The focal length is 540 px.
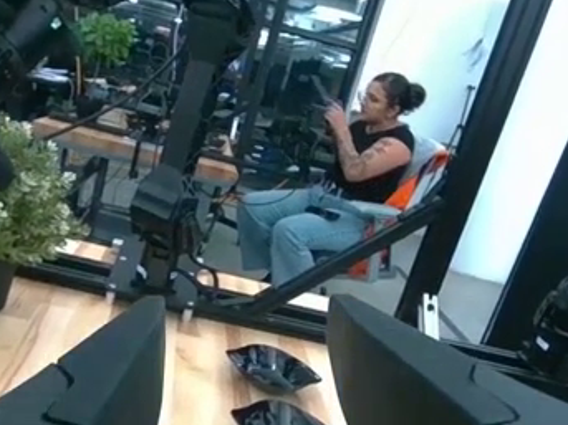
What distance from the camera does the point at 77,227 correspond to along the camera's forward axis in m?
0.568

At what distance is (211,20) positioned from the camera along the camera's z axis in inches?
25.10

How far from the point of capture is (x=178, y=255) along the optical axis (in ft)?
2.342

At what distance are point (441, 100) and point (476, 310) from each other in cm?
135.6

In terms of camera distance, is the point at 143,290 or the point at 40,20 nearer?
the point at 40,20

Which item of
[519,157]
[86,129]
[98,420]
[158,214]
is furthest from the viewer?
[519,157]

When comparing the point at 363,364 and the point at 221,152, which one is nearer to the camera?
the point at 363,364

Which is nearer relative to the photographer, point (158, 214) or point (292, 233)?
point (158, 214)

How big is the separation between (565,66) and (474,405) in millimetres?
3963

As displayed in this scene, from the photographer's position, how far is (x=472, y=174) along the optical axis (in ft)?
2.404

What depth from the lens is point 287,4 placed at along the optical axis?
3582 mm

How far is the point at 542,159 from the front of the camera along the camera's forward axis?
11.903 ft

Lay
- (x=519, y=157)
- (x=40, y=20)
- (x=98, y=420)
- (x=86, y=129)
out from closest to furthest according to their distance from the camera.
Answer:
(x=98, y=420) < (x=40, y=20) < (x=86, y=129) < (x=519, y=157)

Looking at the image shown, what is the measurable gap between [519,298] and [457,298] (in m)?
0.799

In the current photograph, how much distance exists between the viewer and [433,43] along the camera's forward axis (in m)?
3.652

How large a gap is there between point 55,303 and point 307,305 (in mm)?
376

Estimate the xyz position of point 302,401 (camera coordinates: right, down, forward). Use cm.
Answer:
(1.8, 21.2, 60.5)

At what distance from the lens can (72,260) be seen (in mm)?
735

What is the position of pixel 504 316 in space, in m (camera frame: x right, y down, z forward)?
(1.069, 0.519, 2.824)

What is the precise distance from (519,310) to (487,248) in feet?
3.343

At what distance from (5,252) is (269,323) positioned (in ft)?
1.202

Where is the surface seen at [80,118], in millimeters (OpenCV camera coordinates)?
(-769, -358, 1946)

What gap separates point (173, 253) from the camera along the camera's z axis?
712mm
